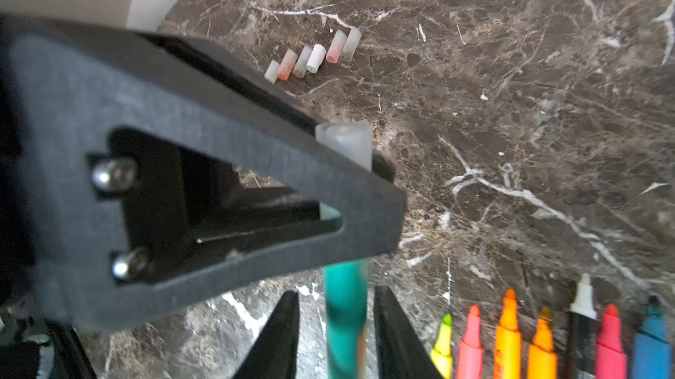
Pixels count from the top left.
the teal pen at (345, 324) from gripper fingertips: 13 millimeters
